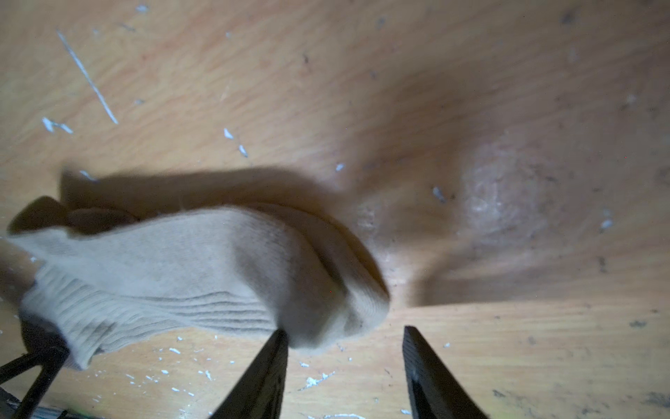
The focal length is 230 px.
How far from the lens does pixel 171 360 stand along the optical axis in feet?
0.641

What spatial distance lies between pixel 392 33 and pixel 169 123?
0.088 metres

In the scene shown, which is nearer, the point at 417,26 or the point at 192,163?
the point at 417,26

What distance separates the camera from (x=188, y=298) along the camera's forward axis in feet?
0.392

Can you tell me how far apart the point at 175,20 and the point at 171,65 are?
1.3cm

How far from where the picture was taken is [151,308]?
131 millimetres

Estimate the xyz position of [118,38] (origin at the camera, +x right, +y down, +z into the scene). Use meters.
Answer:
(-0.078, -0.056, 0.083)

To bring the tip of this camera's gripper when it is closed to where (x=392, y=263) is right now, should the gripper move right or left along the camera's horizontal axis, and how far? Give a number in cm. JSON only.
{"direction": "right", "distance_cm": 2.2}

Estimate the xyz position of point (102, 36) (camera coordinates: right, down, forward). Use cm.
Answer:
(-8.5, -5.7, 8.4)

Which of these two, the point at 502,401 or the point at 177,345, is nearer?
the point at 502,401

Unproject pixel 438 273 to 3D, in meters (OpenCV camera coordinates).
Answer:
(0.040, 0.025, 0.094)

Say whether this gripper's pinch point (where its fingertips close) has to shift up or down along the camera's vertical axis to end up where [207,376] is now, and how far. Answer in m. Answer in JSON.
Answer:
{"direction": "down", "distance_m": 0.078}

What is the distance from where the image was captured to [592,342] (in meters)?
0.091

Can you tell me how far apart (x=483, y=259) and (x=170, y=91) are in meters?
0.129

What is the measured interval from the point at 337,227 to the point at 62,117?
0.132m

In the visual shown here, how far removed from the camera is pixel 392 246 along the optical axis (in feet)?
0.306

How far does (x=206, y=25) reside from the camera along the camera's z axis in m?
0.074

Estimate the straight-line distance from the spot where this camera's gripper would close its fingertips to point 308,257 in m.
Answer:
0.036

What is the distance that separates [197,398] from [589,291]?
297 mm

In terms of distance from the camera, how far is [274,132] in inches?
3.32

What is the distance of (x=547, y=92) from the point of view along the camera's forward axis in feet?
0.201

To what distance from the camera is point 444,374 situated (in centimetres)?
6.9

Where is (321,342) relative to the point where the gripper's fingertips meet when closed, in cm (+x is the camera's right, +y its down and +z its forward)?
(-0.7, 0.0, 0.0)

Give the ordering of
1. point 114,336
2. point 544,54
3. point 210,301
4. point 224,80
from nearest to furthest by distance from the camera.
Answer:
point 544,54
point 224,80
point 210,301
point 114,336

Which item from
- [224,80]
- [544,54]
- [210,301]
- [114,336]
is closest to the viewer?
[544,54]

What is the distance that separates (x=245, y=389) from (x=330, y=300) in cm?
3.7

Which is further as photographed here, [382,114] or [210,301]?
[210,301]
